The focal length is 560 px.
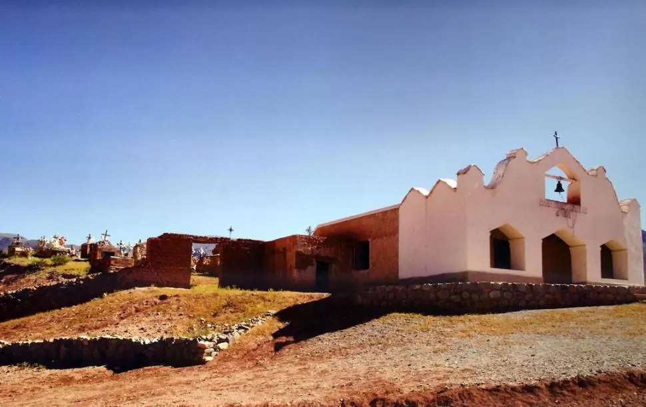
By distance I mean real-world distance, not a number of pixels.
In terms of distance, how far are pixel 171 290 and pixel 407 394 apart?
15286mm

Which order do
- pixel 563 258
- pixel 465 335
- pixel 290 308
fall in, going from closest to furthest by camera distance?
pixel 465 335 → pixel 290 308 → pixel 563 258

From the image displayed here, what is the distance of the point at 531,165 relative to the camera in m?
21.3

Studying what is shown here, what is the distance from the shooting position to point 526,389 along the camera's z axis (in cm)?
886

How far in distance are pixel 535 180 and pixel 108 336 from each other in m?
15.9

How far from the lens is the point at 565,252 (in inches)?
909

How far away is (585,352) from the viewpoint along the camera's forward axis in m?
10.7

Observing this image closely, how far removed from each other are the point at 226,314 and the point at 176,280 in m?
6.18

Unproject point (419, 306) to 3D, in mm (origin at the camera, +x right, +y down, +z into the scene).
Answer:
(3052, 3252, 17812)

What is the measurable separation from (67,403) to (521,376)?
9.23 meters

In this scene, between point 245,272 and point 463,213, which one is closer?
point 463,213

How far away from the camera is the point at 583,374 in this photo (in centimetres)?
920

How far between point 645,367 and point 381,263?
14445 mm

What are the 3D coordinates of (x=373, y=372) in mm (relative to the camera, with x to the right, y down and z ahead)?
(1004, 3379, 11219)

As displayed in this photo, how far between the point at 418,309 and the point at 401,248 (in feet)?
16.5

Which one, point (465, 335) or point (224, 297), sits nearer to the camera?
point (465, 335)

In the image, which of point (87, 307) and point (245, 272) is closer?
point (87, 307)

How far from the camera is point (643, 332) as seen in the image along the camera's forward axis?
12547 mm

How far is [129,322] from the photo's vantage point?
61.1 ft

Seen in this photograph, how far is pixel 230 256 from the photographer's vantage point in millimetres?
25766

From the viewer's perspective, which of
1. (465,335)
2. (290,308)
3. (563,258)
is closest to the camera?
(465,335)

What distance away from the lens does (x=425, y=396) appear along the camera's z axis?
9062mm

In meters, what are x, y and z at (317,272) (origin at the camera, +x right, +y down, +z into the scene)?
(-0.25, 3.08, 25.23)
